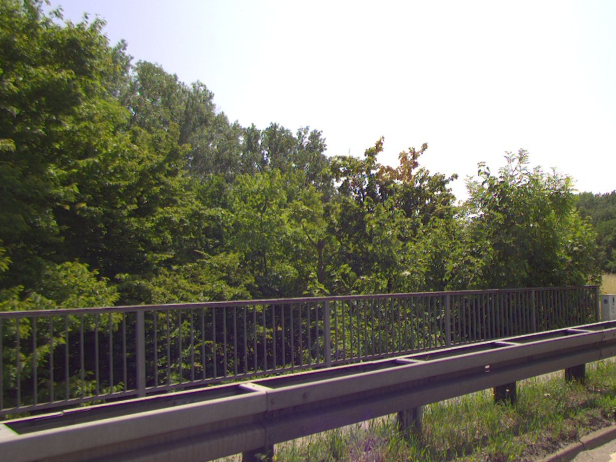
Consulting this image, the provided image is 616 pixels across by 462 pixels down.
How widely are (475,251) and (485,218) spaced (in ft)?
2.34

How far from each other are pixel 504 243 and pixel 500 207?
0.75m

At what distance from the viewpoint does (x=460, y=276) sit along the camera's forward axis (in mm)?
10752

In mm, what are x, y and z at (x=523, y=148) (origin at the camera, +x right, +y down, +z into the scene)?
(4525, -1664, 11111)

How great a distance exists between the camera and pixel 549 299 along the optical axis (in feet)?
34.9

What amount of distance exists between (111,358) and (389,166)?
9.44 m

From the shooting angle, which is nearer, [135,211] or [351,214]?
[135,211]

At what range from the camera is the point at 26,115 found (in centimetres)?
853

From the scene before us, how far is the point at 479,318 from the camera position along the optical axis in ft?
34.8

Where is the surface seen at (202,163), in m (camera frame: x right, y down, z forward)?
(-14.49, -8.90, 76.50)

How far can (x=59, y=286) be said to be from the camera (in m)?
8.22

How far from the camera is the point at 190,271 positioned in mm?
15060

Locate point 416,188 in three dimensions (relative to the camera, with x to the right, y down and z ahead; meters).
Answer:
(2.98, -1.11, 14.66)

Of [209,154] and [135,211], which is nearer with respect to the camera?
[135,211]

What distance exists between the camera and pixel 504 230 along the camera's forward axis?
10381 millimetres

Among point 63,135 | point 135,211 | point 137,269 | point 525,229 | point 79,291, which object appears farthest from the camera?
point 135,211

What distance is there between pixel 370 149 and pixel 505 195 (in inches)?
227

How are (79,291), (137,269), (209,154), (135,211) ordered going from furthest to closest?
(209,154), (135,211), (137,269), (79,291)

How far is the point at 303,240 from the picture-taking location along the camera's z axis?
49.9ft

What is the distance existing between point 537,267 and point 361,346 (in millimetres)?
4773

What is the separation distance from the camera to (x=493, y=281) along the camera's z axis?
1040 centimetres

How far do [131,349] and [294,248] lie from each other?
5.65 m

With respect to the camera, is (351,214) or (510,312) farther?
(351,214)
